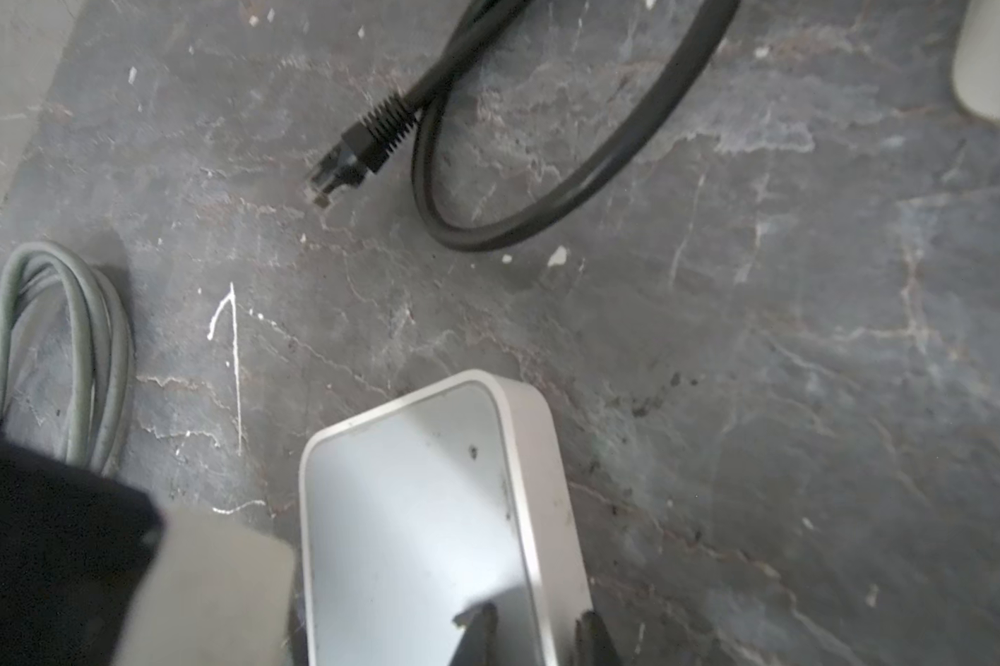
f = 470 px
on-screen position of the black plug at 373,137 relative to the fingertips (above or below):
above
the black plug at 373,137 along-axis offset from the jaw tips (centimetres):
9.8
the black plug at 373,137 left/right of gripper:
left
